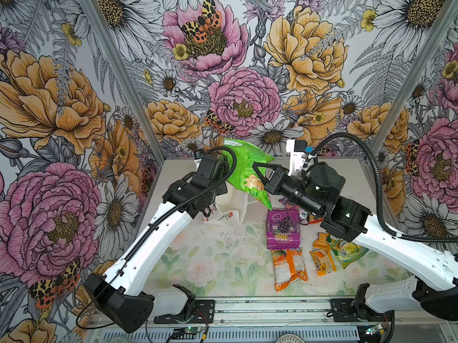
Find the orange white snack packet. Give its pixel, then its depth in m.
(289, 266), 0.812 m
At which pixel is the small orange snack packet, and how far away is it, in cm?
(322, 257), 86.4 cm
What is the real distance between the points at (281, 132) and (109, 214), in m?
0.845
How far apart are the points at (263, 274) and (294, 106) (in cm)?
75.1
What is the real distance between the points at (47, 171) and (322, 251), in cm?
92.9
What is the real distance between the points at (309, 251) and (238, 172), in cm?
51.6
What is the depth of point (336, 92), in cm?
97.6
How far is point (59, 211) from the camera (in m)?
0.616
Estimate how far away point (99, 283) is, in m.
0.387
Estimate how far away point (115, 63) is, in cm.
83.3
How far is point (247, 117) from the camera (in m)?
1.070
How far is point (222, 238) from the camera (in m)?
0.925
